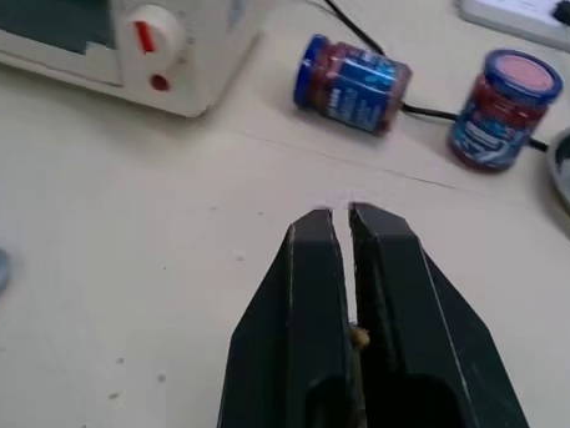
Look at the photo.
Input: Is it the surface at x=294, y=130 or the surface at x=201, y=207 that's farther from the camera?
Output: the surface at x=294, y=130
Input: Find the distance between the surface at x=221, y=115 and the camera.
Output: 39.3 cm
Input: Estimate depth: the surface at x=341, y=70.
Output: 37.0 cm
